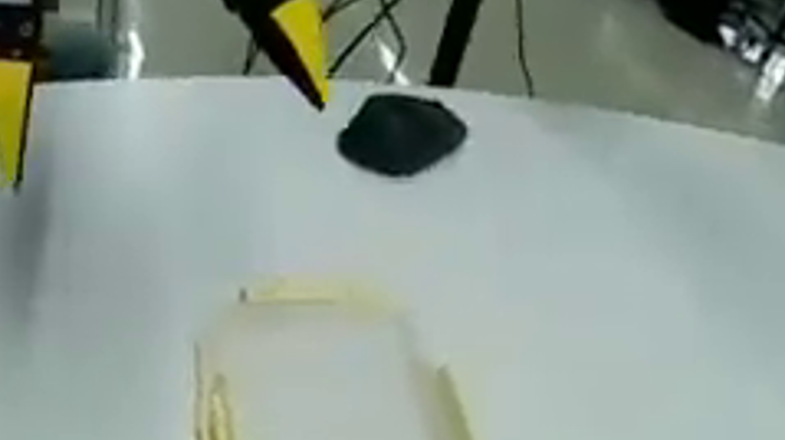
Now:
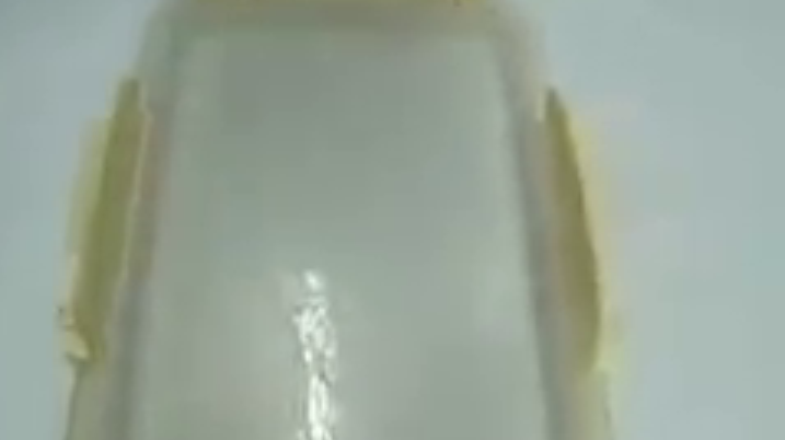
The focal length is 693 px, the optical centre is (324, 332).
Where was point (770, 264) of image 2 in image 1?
[561, 426]
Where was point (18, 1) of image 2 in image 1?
[63, 293]
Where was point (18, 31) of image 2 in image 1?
[73, 318]
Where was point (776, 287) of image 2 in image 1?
[567, 438]
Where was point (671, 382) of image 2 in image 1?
out of view
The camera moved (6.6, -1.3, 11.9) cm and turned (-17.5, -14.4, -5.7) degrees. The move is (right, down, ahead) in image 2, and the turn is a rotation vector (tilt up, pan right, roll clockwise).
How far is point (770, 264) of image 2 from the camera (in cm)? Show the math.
Match in image 1: (561, 426)
Lens distortion: too large to triangulate
Depth by eye: about 16.4 cm
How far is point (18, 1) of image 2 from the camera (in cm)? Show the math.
Match in image 1: (63, 293)
Lens distortion: too large to triangulate
Depth by eye: about 20.0 cm
